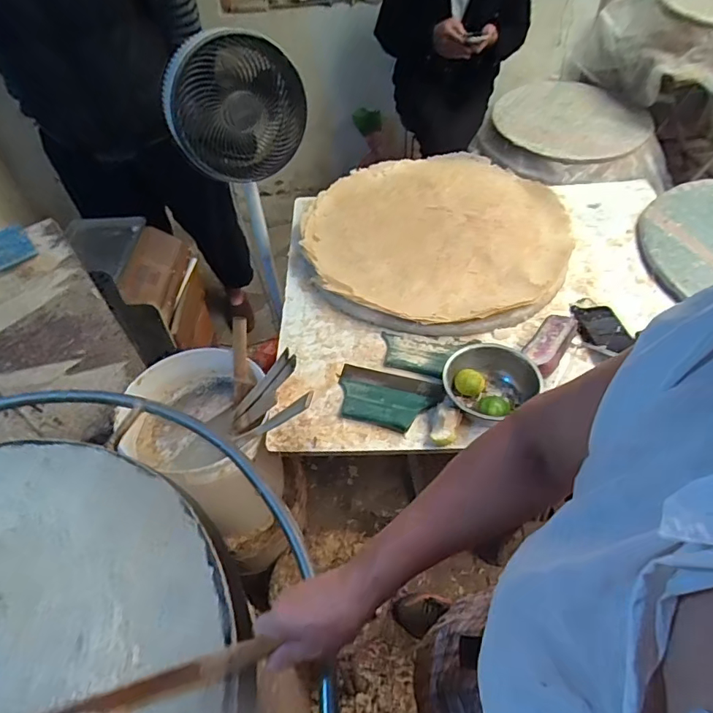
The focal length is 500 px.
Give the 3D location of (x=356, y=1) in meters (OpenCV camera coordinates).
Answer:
(-0.002, -1.468, 2.061)

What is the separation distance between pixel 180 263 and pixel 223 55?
74.0cm

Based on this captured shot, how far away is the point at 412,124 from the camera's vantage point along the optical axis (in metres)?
2.186

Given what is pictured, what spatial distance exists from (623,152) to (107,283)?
1811mm

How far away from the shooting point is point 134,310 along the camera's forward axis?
1.256 m

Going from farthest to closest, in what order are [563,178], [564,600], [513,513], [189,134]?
[563,178] → [189,134] → [513,513] → [564,600]

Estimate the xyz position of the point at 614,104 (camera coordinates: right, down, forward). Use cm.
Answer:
(116.0, -113.0, 224.0)

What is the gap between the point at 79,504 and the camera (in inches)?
23.91

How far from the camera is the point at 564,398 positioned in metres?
0.424

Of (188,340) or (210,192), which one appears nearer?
(210,192)

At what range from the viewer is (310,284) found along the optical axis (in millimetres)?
1132

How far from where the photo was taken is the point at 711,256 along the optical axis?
111.6cm

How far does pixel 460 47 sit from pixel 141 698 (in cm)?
184.5

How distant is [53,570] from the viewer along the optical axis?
0.558 meters

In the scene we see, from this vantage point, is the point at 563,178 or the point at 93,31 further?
the point at 563,178

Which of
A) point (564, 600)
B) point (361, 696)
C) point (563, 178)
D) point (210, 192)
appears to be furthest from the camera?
point (563, 178)

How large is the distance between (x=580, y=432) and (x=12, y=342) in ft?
3.117

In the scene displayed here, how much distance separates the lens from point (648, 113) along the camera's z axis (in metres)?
2.027

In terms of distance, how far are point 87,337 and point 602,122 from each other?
228.9cm

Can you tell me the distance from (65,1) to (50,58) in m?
0.146

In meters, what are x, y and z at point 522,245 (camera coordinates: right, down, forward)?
(0.374, -0.249, 1.122)

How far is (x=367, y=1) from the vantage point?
2.090 metres
